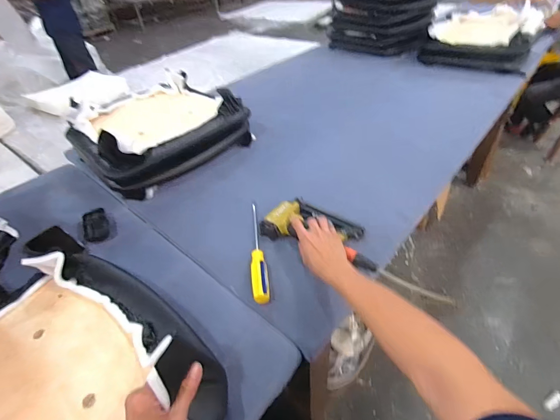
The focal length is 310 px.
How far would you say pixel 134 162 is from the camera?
0.796 m

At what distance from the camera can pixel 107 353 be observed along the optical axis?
0.486 m

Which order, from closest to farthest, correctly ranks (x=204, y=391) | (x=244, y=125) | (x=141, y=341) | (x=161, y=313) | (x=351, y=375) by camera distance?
(x=204, y=391) → (x=141, y=341) → (x=161, y=313) → (x=244, y=125) → (x=351, y=375)

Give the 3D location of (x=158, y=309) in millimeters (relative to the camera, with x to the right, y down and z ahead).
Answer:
(-216, 177, 545)

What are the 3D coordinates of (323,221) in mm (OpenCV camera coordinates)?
(94, 25, 657)

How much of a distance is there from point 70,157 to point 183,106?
1.503ft

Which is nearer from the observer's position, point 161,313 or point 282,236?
point 161,313

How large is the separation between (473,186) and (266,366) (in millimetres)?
2049

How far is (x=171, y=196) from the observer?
2.823 feet

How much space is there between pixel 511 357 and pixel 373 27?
1.658 metres

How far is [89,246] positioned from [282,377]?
542 mm

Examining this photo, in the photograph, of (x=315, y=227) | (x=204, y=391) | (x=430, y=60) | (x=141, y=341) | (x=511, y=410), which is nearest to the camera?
(x=511, y=410)

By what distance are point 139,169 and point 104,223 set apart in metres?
0.161

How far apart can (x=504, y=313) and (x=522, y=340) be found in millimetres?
117

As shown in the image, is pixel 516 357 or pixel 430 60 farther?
pixel 430 60

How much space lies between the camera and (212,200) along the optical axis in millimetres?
876

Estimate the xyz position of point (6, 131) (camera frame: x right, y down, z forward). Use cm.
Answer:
(-151.0, -43.3, 168.9)

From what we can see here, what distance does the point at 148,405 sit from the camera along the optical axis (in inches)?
14.11

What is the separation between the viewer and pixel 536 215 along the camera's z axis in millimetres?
1908

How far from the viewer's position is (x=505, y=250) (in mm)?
1594

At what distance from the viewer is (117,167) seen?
2.563 feet

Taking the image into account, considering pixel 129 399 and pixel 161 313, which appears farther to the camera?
pixel 161 313

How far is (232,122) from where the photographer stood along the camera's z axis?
98.5cm
